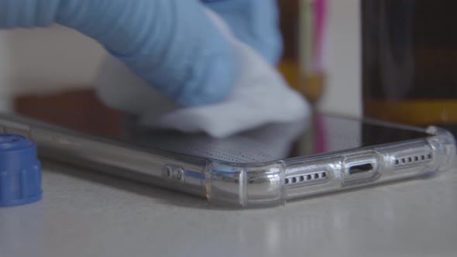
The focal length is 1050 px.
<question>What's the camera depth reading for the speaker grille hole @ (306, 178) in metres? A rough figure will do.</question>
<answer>0.29 m</answer>
